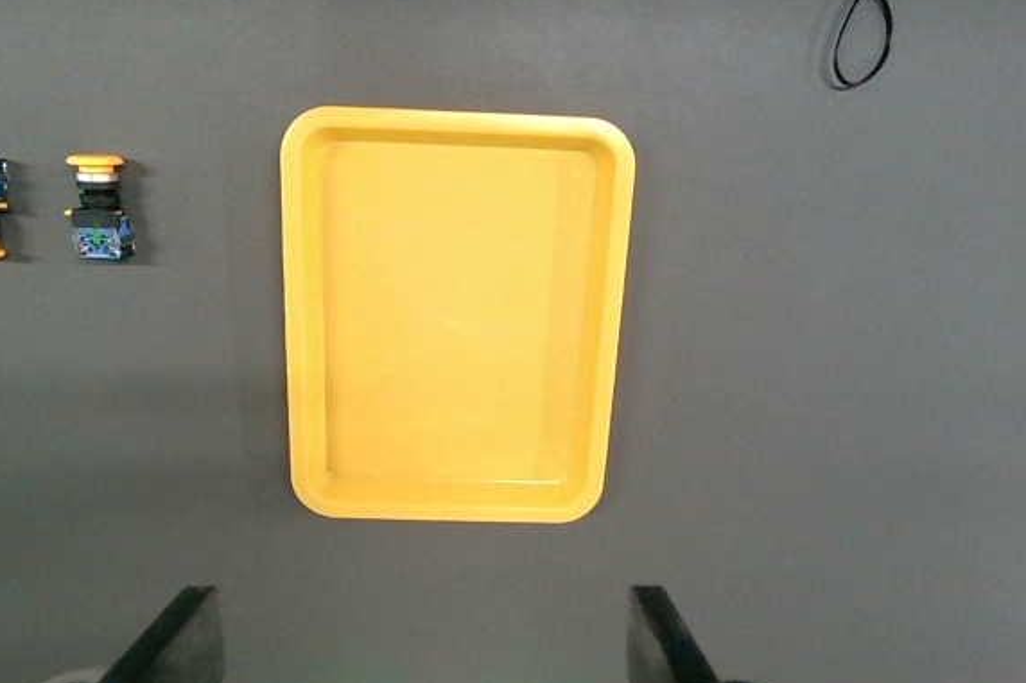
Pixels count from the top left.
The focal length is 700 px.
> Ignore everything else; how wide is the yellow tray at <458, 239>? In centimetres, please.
I'd estimate 27 centimetres.
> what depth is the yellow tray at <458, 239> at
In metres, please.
The camera is 0.56 metres from the yellow tray at <458, 239>.
